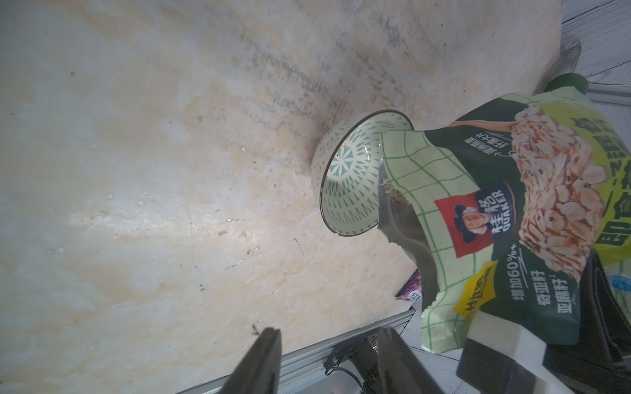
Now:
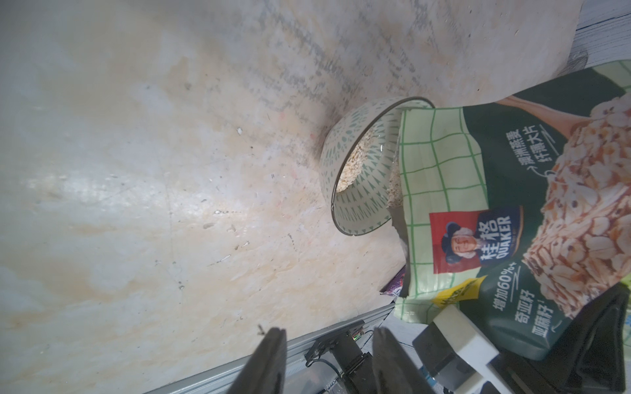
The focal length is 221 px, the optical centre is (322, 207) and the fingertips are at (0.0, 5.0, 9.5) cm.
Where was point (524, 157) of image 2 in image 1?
[487, 149]
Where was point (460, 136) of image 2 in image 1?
[430, 148]
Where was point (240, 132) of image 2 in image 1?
[244, 150]
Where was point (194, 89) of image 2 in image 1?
[205, 119]
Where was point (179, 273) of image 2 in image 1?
[200, 277]
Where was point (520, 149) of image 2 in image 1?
[481, 145]
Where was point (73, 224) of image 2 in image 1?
[117, 235]
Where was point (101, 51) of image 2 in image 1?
[136, 100]
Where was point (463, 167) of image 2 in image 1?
[444, 166]
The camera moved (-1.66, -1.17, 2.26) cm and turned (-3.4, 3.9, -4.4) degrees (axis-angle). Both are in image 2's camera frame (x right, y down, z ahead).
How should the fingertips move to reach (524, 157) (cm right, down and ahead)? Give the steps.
Match in image 1: (487, 149)
Lens distortion: small
Without the rotation = (487, 149) rotated by (3.4, -3.9, 4.4) degrees = (471, 150)
Shift in x = 471 - 524 = -53 px
Pixels from centre = 471 - 322 = 149 px
Depth = (focal length × move right - pixels from centre × move ahead) / shift = (221 × (-1.66) - 149 × 2.26) / (-53) = (-366.86 - 336.74) / (-53) = -703.6 / (-53) = 13.3 cm
Right of the camera = (x - centre x) × depth / focal length = (524 - 322) × 13.3 / 221 = 12.2 cm
Down from the camera = (y - centre y) × depth / focal length = (157 - 207) × 13.3 / 221 = -3.0 cm
From the fingertips = (right, down, depth) - fingertips = (12.2, -3.0, 13.3) - (0.0, 5.0, 9.5) = (12.2, -8.0, 3.8) cm
Between the fingers? no
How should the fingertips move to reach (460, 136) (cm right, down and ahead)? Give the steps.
Match in image 1: (430, 148)
Lens distortion: small
Without the rotation = (430, 148) rotated by (3.4, -3.9, 4.4) degrees = (418, 144)
Shift in x = 418 - 460 = -42 px
Pixels from centre = 418 - 322 = 96 px
Depth = (focal length × move right - pixels from centre × move ahead) / shift = (221 × (-1.66) - 96 × 2.26) / (-42) = (-366.86 - 216.96) / (-42) = -583.82 / (-42) = 13.9 cm
Right of the camera ≈ 8.7 cm
Down from the camera ≈ -4.2 cm
From the fingertips = (right, down, depth) - fingertips = (8.7, -4.2, 13.9) - (0.0, 5.0, 9.5) = (8.7, -9.2, 4.4) cm
Between the fingers? no
